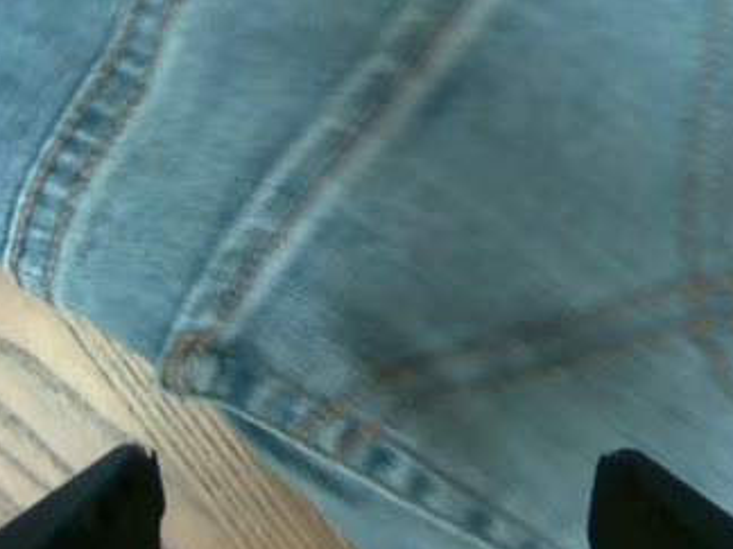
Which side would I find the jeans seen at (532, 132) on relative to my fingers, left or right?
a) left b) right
b) right
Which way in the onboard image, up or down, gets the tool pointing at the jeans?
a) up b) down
a) up
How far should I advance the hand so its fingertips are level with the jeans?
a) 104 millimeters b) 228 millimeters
a) 104 millimeters
